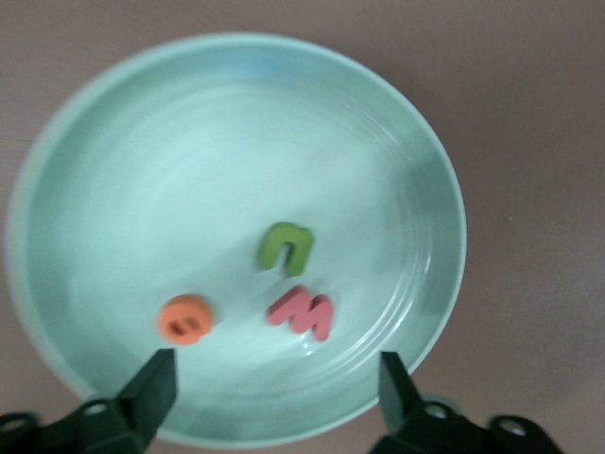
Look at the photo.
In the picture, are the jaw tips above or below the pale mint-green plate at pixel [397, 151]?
Below
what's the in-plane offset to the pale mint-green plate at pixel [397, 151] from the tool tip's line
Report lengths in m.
0.054 m right; 0.094 m up
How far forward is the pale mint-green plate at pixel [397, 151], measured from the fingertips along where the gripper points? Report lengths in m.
About 0.015 m
